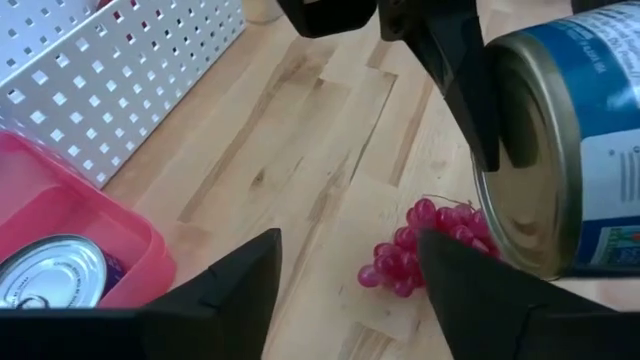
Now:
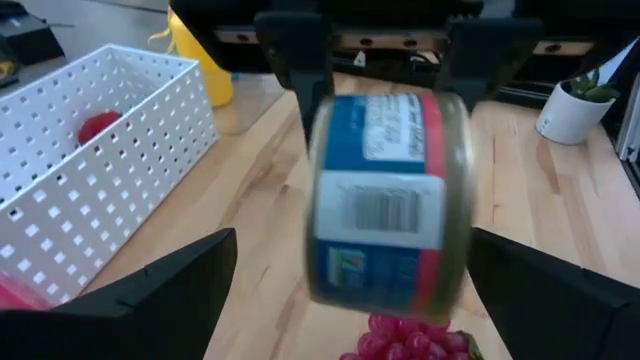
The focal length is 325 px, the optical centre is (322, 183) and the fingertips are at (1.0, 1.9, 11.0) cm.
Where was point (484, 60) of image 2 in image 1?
out of view
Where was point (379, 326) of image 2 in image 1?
[418, 219]
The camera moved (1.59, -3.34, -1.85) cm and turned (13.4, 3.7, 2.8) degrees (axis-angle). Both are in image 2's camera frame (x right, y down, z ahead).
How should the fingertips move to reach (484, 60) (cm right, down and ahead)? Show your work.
Match in image 1: out of view, so can't triangulate
Estimated depth: about 12.3 cm
Right of the camera = (x - centre x) * depth / focal length = (484 - 322) * 12.3 / 325 = 6.1 cm
Down from the camera = (y - centre y) * depth / focal length = (60 - 183) * 12.3 / 325 = -4.7 cm
From the fingertips = (right, down, depth) - fingertips = (6.1, -4.7, 12.3) - (1.0, 1.9, 11.0) = (5.1, -6.6, 1.3) cm
Between the fingers? no
